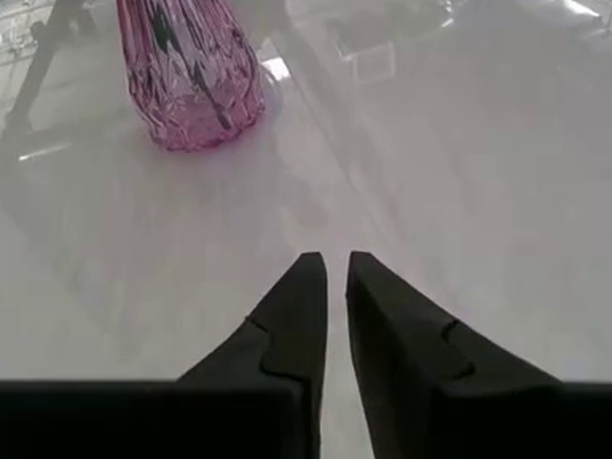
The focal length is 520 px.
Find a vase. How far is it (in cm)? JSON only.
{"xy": [192, 61], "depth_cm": 24.0}
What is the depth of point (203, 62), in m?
0.242
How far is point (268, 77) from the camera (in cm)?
31.5
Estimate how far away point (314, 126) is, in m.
0.265
